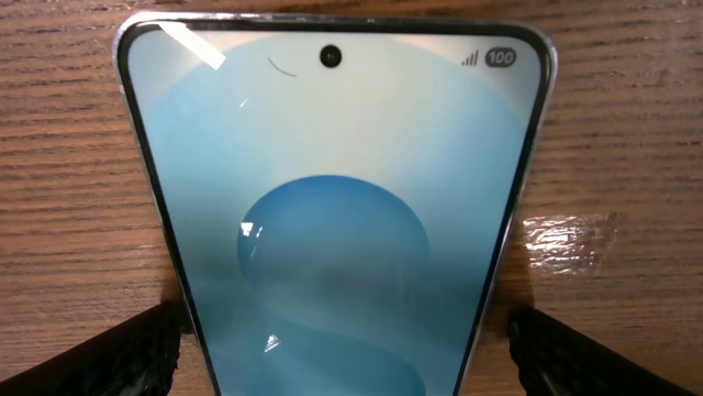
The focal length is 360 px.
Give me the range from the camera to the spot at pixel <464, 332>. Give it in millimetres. 94 mm
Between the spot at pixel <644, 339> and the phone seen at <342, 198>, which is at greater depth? the spot at pixel <644, 339>
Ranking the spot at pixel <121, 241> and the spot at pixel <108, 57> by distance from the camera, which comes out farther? the spot at pixel <121, 241>
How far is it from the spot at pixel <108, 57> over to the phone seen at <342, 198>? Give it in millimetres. 50 mm
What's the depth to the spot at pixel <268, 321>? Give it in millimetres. 90 mm
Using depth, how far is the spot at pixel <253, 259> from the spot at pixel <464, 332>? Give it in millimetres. 58 mm
